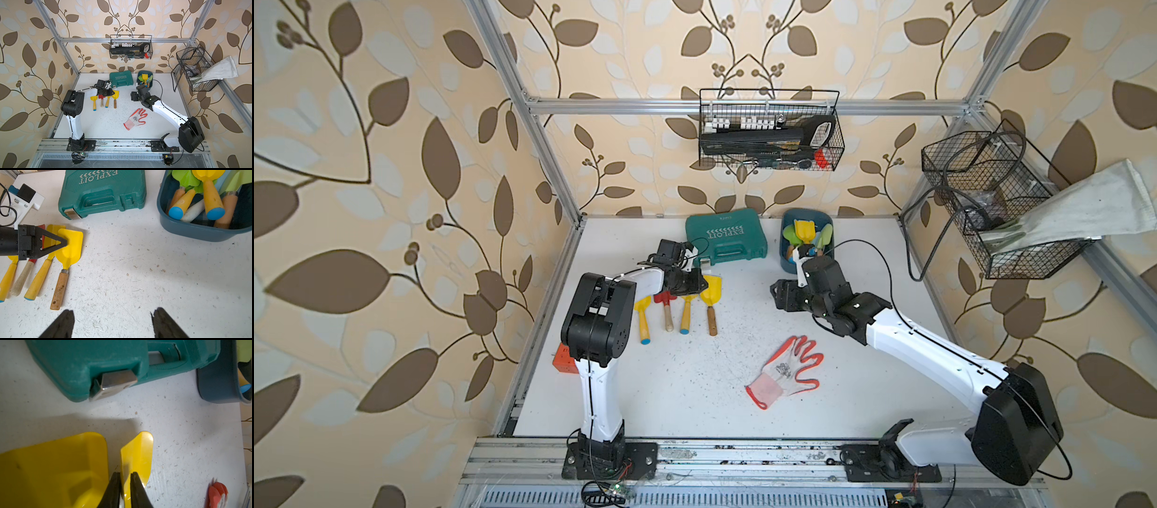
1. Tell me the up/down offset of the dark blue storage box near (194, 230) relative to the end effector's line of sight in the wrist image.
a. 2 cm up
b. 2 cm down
a. 2 cm up
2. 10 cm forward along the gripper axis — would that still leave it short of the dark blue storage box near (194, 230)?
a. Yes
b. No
a. Yes
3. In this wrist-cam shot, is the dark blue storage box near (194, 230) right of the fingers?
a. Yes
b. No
a. Yes
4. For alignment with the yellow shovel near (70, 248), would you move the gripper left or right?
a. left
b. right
a. left
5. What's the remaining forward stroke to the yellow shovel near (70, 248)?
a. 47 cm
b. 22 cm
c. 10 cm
b. 22 cm
